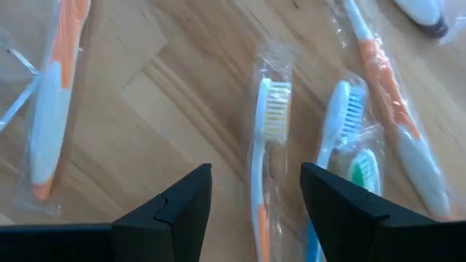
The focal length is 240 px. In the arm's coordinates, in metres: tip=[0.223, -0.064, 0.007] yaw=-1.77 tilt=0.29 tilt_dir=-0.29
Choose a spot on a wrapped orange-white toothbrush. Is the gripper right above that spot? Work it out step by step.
Wrapped orange-white toothbrush: at (263, 145)
Spot straight below the gripper: (257, 163)
Offset right in the image: about 0.003 m
Offset up in the image: about 0.010 m
Image right, in the arm's axes = (cos(yaw), sin(yaw)) = (cos(-1.77), sin(-1.77)) = (-0.198, -0.980)
Image up, in the arm's axes = (-sin(yaw), cos(yaw)) = (0.980, -0.198)
Move = offset right * image right + offset up * image up = 0.003 * (-0.198, -0.980) + 0.010 * (0.980, -0.198) = (0.009, -0.005) m
Target = tip + move = (0.223, -0.064) + (0.009, -0.005) = (0.232, -0.069) m
Distance to move = sqrt(0.009^2 + (-0.005)^2) = 0.010 m
Lined up (within 0.02 m)? 0.010 < 0.02, so yes
